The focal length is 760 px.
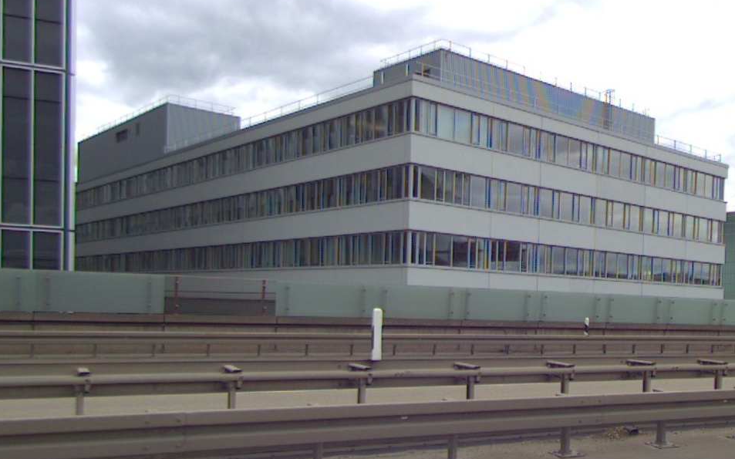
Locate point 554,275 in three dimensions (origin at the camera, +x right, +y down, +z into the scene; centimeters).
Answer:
(1286, 292, 5112)

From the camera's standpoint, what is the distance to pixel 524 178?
164 ft

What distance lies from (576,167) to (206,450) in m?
49.0

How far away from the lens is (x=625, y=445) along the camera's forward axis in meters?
7.73

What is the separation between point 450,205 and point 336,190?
8096 millimetres

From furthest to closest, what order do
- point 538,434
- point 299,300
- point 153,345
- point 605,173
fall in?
1. point 605,173
2. point 299,300
3. point 153,345
4. point 538,434

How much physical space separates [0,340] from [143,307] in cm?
328

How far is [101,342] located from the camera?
20735mm

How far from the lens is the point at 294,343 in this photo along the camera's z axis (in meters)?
22.5

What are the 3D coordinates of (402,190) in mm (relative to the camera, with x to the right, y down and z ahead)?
(2162, -2144, 44459)

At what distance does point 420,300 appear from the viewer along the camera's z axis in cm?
2405

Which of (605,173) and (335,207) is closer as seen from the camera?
(335,207)

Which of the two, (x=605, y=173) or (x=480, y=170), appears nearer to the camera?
(x=480, y=170)

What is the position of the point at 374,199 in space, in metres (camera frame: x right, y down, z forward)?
(0.55, -1.72, 46.55)

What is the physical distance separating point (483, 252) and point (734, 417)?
39.1 metres

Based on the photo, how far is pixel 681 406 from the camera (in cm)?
773

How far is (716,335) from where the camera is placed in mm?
27231

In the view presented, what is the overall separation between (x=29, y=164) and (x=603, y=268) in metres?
37.1

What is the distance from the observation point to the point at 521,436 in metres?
8.03

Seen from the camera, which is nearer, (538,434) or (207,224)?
(538,434)

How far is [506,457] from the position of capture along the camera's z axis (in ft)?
23.6

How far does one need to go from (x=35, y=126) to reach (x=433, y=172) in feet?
71.9

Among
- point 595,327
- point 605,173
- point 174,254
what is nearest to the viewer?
point 595,327
